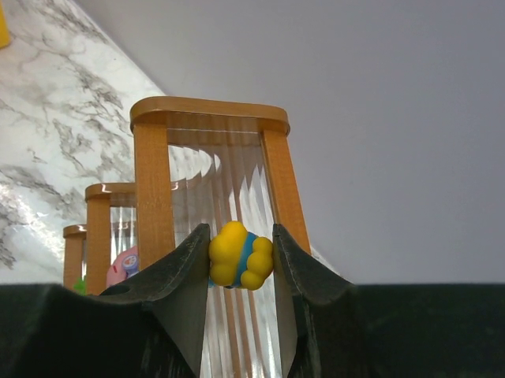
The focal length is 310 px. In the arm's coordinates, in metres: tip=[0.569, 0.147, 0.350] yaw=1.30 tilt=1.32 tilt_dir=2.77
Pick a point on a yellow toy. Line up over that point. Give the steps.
Yellow toy: pixel (241, 256)
Where the gripper would land: (241, 231)
Error right in the picture ≈ -0.004 m
Error up in the picture ≈ -0.013 m
Picture right, in the arm's axes = (cos(yaw), sin(yaw)) = (cos(1.30), sin(1.30)) = (0.267, 0.964)
Picture up, in the arm's axes = (-sin(yaw), cos(yaw)) = (-0.964, 0.267)
Move = error right × picture right + error up × picture up = -0.004 × (0.267, 0.964) + (-0.013) × (-0.964, 0.267) = (0.011, -0.007) m
Target = tip + move = (0.569, 0.147) + (0.011, -0.007) = (0.580, 0.140) m
Distance to move = √(0.011² + (-0.007)²) = 0.013 m
Already lined up (within 0.02 m)? 0.013 < 0.02, so yes
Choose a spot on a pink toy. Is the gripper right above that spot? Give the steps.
Pink toy: pixel (123, 268)
Where the gripper would land: (241, 231)
Error right in the picture ≈ -0.057 m
Error up in the picture ≈ 0.006 m (measured in the arm's xy plane; from this camera angle, the point appears below the landing spot)
Picture right, in the arm's axes = (cos(yaw), sin(yaw)) = (cos(1.30), sin(1.30)) = (0.267, 0.964)
Picture up, in the arm's axes = (-sin(yaw), cos(yaw)) = (-0.964, 0.267)
Move = error right × picture right + error up × picture up = -0.057 × (0.267, 0.964) + 0.006 × (-0.964, 0.267) = (-0.021, -0.053) m
Target = tip + move = (0.569, 0.147) + (-0.021, -0.053) = (0.548, 0.094) m
Distance to move = √((-0.021)² + (-0.053)²) = 0.057 m
Lined up (within 0.02 m)? 0.057 ≥ 0.02, so no
